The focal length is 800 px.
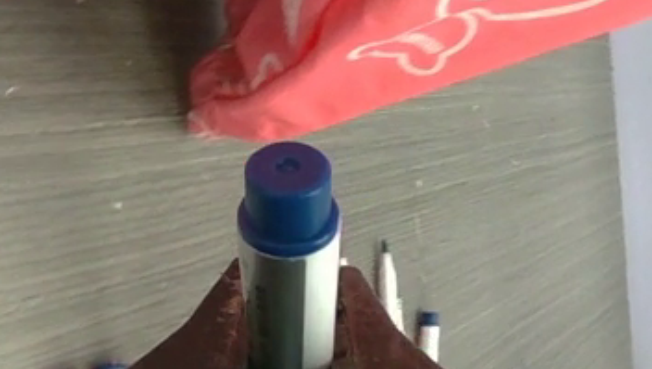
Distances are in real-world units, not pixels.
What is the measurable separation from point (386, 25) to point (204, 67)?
0.412ft

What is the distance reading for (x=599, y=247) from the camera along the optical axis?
0.686 meters

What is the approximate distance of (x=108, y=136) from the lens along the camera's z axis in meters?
0.270

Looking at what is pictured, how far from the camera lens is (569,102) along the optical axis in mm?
640

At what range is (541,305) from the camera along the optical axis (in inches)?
22.58

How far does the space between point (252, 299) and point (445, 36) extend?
105 mm

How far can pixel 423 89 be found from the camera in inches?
8.38

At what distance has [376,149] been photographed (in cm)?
40.6

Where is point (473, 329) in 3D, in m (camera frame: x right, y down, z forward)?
(0.088, 0.087, 0.485)

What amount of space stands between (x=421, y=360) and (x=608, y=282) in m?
0.653

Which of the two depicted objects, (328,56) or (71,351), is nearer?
(328,56)

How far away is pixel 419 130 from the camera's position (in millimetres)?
442

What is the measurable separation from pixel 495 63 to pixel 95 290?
0.149 meters

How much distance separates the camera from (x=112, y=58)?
0.272 metres

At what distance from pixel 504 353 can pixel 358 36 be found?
1.282 feet

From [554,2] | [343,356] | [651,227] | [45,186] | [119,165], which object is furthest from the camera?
[651,227]

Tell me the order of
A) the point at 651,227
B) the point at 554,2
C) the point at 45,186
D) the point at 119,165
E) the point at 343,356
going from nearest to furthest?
the point at 343,356
the point at 554,2
the point at 45,186
the point at 119,165
the point at 651,227

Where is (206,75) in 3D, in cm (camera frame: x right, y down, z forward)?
(-4.2, -3.8, 27.6)

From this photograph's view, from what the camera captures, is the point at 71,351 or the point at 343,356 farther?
the point at 71,351

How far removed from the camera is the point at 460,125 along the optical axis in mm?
485

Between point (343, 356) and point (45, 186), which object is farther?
point (45, 186)

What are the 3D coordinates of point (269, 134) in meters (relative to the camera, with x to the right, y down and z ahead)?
(-0.018, -0.016, 0.250)

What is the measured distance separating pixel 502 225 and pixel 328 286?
45.2cm
